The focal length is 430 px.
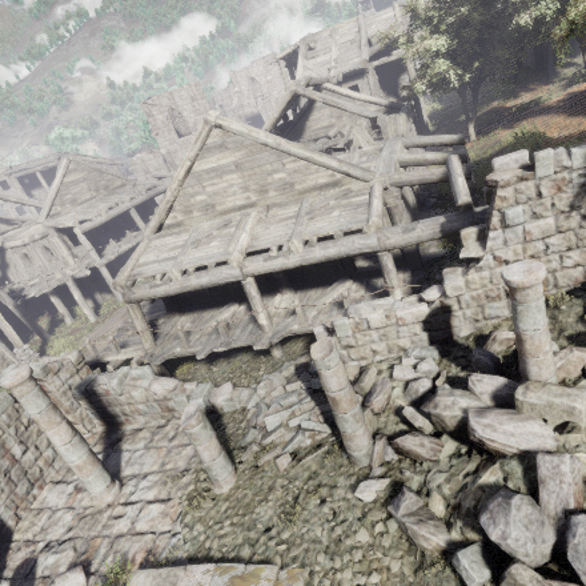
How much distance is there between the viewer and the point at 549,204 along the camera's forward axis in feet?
25.9

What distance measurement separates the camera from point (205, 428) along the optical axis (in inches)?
368

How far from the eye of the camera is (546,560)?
542 centimetres

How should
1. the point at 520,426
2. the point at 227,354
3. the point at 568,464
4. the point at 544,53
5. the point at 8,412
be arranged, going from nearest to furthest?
the point at 568,464
the point at 520,426
the point at 8,412
the point at 227,354
the point at 544,53

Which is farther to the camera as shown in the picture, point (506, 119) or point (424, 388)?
point (506, 119)

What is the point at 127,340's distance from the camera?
17074 millimetres

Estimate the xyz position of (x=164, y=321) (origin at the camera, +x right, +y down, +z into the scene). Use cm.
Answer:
(-489, 107, 1706)

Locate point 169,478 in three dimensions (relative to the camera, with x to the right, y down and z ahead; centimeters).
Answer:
(-304, 466, 1116)

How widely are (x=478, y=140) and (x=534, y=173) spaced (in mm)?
15978

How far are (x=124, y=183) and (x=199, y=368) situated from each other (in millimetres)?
22296

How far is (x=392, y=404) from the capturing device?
29.8 feet

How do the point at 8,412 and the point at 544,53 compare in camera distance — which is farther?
the point at 544,53

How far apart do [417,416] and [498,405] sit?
150 centimetres

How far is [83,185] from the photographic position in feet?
99.7

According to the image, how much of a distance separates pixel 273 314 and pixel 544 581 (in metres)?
10.2

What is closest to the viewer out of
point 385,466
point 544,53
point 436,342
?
point 385,466

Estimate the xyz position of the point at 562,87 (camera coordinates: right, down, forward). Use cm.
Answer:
(1589, -1214, 2349)

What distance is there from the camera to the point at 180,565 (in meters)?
8.80

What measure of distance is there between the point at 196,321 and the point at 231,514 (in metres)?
7.99

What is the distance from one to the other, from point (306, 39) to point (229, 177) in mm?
22677

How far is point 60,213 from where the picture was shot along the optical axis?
28.8 m

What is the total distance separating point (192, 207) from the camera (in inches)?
594

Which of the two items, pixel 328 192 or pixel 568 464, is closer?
pixel 568 464
